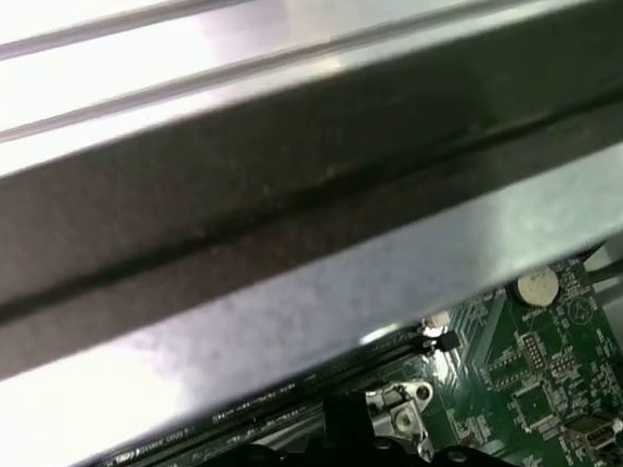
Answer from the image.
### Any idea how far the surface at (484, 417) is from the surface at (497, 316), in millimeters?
It comes to 43 mm.

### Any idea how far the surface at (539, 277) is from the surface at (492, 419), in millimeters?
It comes to 65 mm.

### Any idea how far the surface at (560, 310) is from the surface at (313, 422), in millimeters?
It comes to 122 mm.

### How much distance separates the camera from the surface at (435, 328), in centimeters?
16.6 cm, roughly.

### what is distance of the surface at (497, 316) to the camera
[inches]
Close to 7.3 in.

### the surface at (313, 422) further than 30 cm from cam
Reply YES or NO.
NO

